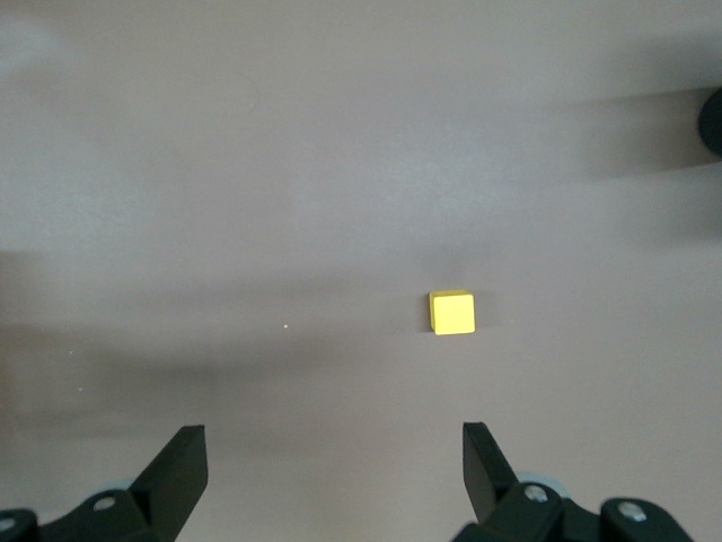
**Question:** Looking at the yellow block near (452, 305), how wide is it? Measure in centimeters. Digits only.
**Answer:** 5.5

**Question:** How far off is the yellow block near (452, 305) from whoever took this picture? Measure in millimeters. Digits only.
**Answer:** 548

